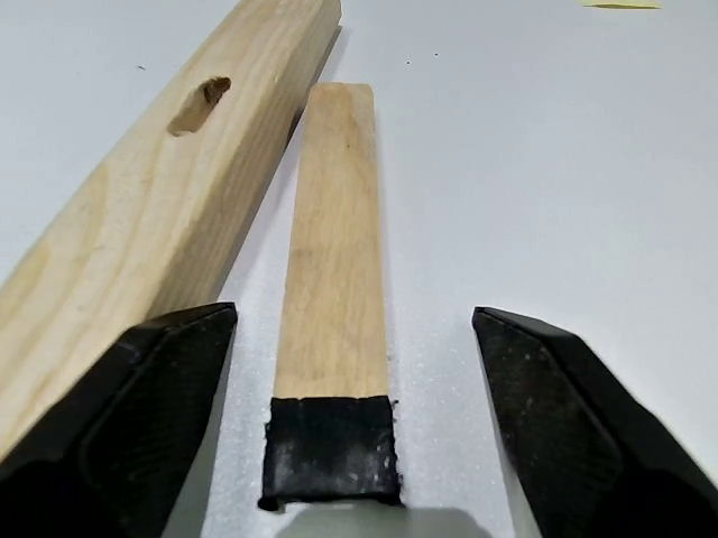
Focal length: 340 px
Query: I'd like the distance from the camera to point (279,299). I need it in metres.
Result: 0.10
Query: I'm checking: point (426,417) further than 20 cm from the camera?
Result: nope
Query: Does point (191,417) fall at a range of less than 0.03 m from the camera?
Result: nope
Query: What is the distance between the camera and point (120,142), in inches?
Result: 4
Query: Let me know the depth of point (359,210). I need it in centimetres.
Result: 10
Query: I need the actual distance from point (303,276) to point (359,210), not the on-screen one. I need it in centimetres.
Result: 3
